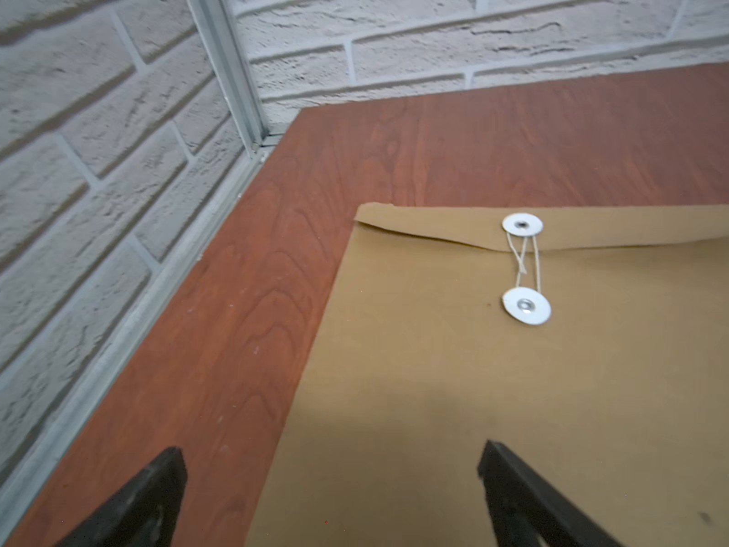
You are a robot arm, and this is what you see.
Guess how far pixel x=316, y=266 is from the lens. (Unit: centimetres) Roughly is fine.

about 24 centimetres

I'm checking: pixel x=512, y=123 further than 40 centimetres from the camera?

no

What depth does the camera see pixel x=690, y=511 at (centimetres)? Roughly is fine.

about 12 centimetres

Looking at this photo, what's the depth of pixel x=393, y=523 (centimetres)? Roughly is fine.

about 13 centimetres

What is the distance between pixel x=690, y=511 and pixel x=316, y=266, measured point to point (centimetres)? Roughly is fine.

about 21 centimetres

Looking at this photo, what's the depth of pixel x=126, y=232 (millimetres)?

about 267 millimetres

